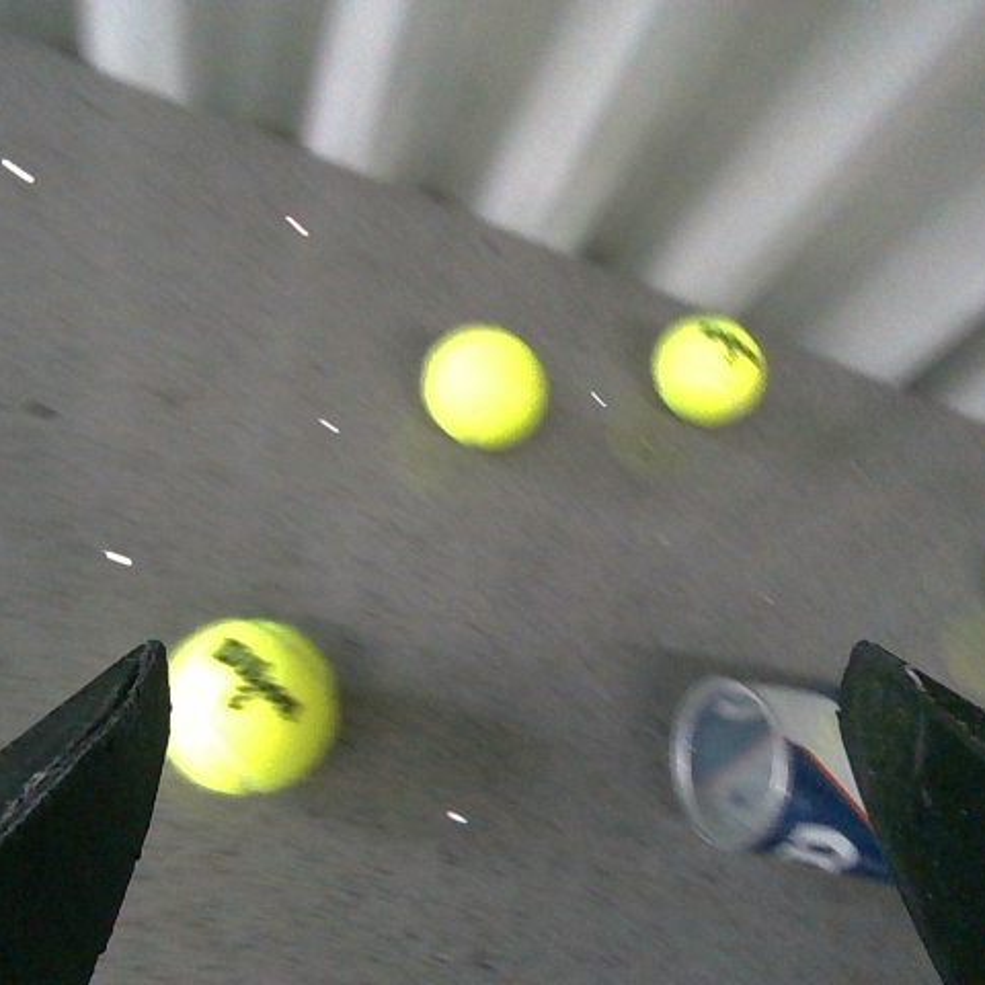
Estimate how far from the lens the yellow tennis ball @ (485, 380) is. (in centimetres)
Roughly 45.7 cm
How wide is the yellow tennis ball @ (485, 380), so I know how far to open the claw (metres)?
Roughly 0.077 m
